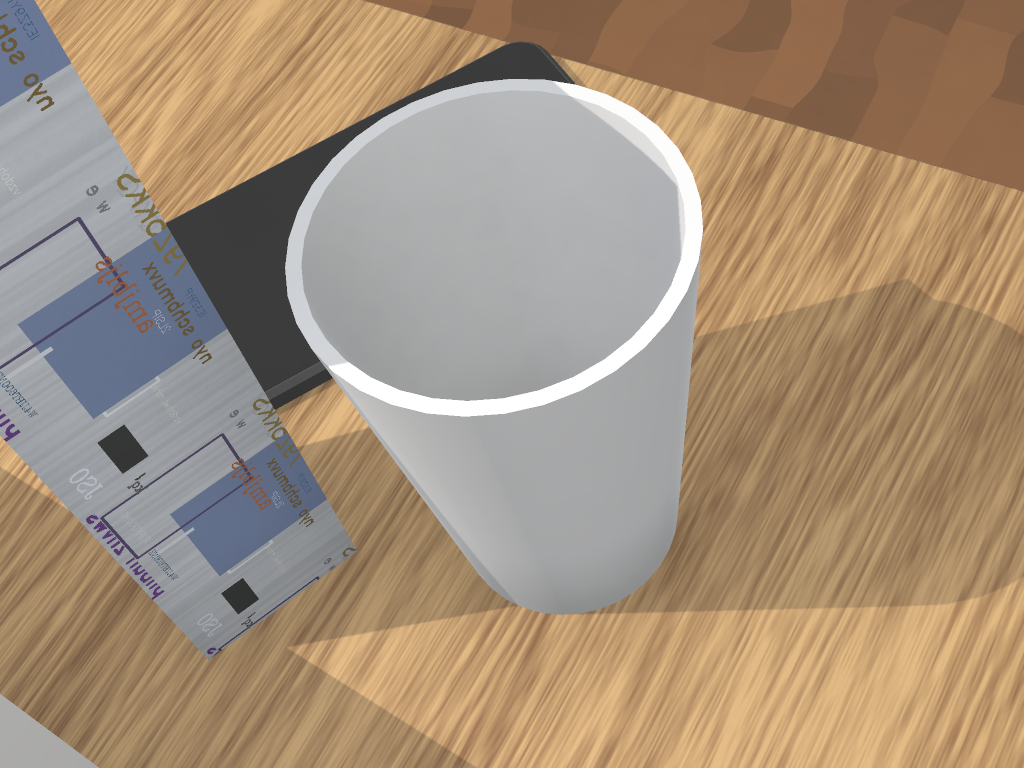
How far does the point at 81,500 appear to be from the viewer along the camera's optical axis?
10.65 inches

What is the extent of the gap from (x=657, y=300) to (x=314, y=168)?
151mm

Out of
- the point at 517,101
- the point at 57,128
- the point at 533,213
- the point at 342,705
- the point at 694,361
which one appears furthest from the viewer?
the point at 694,361

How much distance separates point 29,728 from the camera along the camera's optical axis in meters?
0.243

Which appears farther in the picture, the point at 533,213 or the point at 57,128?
the point at 533,213

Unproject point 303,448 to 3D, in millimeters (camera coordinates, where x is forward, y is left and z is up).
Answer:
(364, 54, -17)

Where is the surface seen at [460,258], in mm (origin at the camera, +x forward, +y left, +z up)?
(300, 11, 27)

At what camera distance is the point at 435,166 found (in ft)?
0.920

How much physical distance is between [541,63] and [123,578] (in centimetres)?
18.7

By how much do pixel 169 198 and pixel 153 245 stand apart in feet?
0.613

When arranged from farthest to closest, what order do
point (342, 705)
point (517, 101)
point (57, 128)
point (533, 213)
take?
point (342, 705), point (533, 213), point (517, 101), point (57, 128)

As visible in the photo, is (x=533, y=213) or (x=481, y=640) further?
(x=481, y=640)

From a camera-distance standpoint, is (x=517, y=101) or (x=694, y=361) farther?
(x=694, y=361)

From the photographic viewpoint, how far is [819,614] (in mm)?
318

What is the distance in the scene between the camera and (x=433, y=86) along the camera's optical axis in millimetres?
414

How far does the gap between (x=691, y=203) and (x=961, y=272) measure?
141 mm

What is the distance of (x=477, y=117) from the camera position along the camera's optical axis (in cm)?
27.4

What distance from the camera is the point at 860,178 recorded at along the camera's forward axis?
38.1cm

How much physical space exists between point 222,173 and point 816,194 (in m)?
0.174

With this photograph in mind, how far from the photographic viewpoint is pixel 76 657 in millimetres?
343

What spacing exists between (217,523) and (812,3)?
1178 mm

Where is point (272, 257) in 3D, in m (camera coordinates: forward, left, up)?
(0.389, 0.066, 0.035)

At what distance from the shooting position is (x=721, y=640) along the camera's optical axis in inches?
12.53
